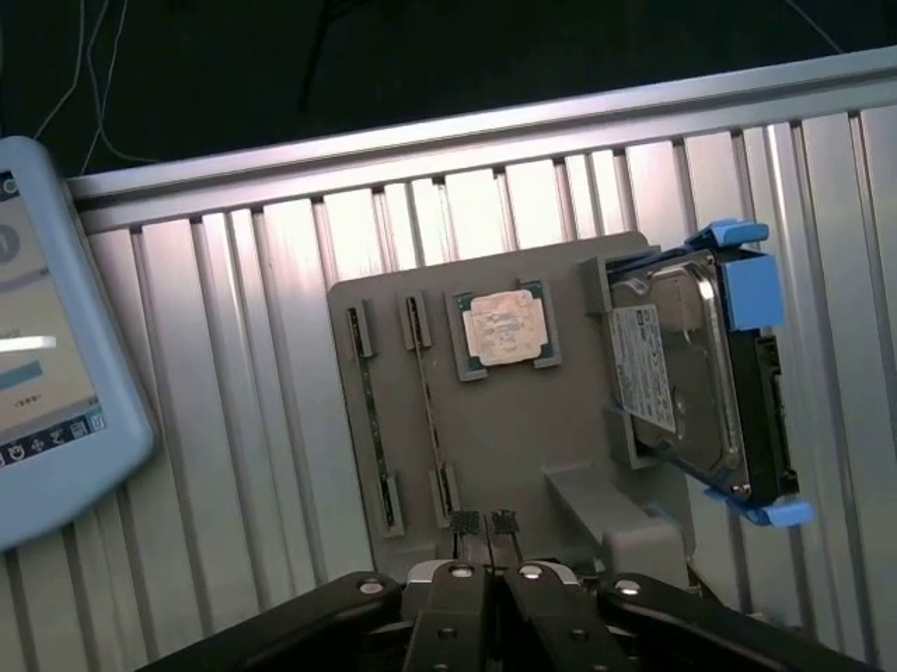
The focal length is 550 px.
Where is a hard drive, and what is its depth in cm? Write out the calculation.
Position in the image: (695, 357)
Edge pixels: (688, 250), (710, 485)
Size in pixels = √((710 − 688)² + (485 − 250)²) = 236 px
Physical size ≈ 10.0 cm
Distance from the camera = focal length × physical size ÷ size in pixels = 550 × 10.0 ÷ 236 = 23.3 cm
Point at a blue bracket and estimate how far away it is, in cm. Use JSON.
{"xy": [789, 514], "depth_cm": 19.9}
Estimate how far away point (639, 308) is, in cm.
27.8
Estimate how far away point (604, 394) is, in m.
0.35
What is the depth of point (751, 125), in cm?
36.2
